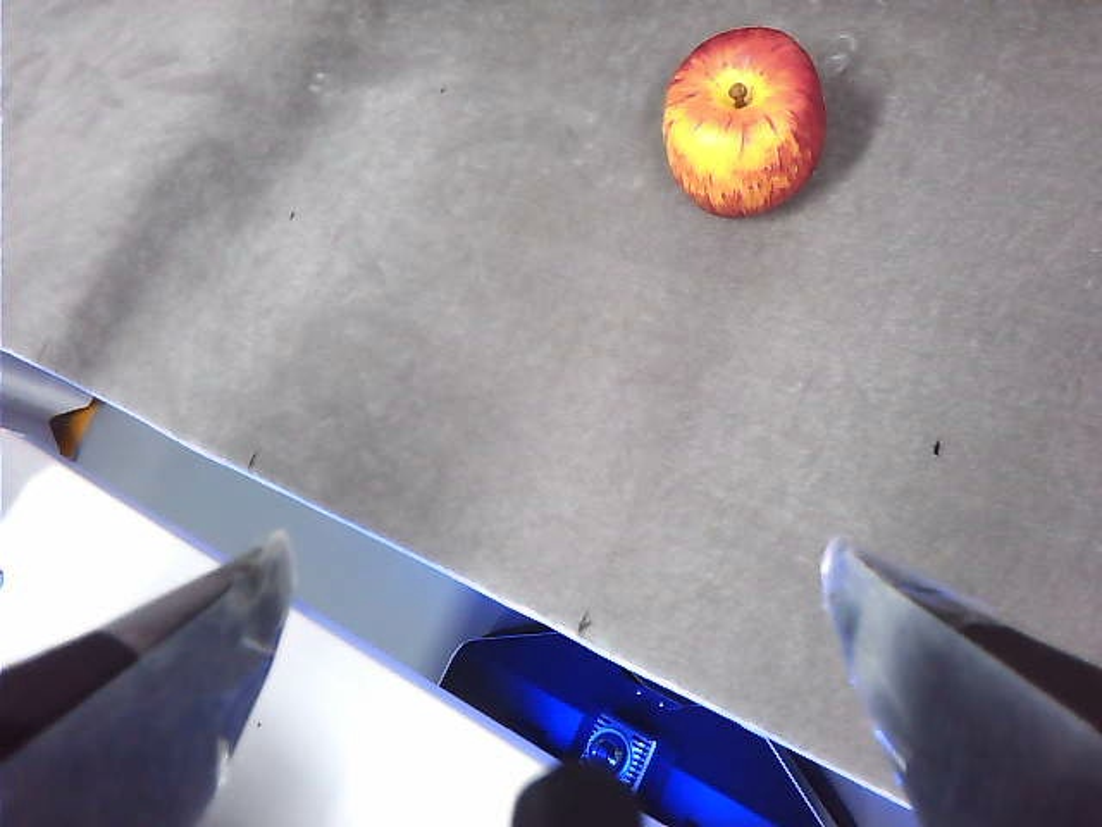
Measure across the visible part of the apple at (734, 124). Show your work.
Actual span: about 6.6 cm
Endpoints: (664, 136), (825, 109)
Apparent span = sqrt((825 - 664)^2 + (136 - 109)^2) = 163 px
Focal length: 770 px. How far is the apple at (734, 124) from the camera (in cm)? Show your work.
Distance from the camera = focal length * actual span / apparent span = 770 * 6.6 / 163 = 31.2 cm
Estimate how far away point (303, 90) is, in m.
0.520
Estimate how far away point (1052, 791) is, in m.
0.083
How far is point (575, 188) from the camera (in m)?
0.412
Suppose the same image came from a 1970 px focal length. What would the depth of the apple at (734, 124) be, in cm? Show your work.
Distance from the camera = focal length * actual span / apparent span = 1970 * 6.6 / 163 = 79.8 cm
